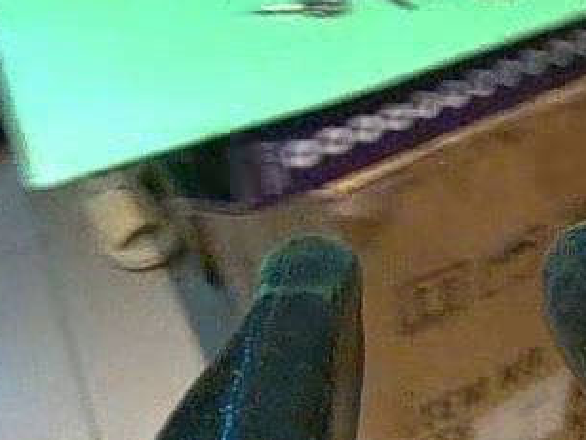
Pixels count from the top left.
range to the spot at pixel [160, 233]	112.0 cm.
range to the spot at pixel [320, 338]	7.4 cm.
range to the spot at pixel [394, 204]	41.7 cm.
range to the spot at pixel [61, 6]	46.5 cm.
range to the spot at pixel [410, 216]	42.7 cm.
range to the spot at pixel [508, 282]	50.3 cm.
